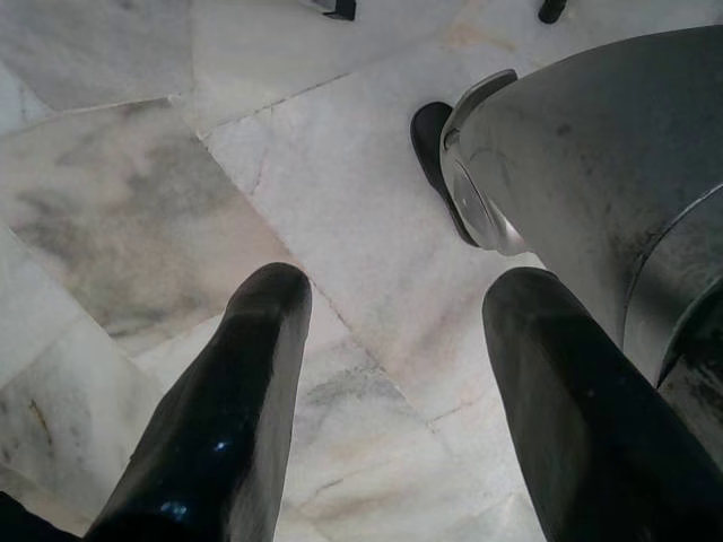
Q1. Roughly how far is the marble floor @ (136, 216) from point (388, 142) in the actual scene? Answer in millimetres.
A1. 339 mm

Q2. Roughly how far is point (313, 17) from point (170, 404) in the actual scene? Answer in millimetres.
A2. 554 mm

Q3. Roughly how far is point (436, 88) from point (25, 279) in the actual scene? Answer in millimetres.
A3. 602 mm

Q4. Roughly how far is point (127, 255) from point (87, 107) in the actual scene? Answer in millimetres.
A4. 188 mm

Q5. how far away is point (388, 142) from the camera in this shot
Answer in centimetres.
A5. 56.0 cm

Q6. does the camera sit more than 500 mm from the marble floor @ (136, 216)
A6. Yes

